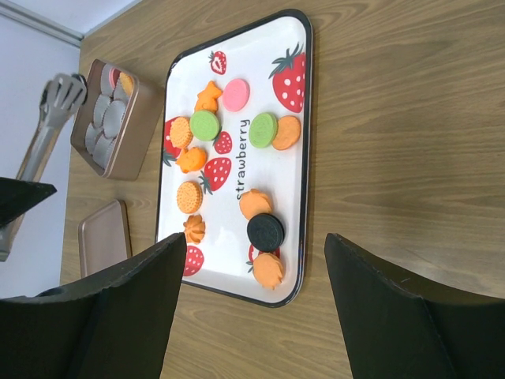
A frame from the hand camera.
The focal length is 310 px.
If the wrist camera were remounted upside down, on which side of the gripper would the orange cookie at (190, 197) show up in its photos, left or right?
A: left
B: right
B
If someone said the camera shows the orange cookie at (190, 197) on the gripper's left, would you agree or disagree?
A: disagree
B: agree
B
